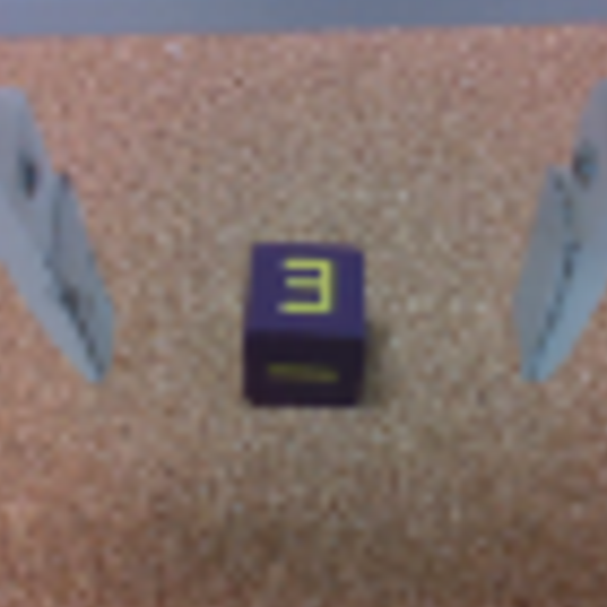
### does pixel [342, 143] sit closer to the lens than pixel [567, 585] does
no

### Pixel [238, 273] or the small purple cube at [307, 325]: which one is nearer the camera?
That would be the small purple cube at [307, 325].

### Verify: pixel [602, 56] has smaller depth from the camera than pixel [143, 567].
no

### Pixel [489, 351] vs pixel [385, 515]: is the first one farther from the camera?
yes

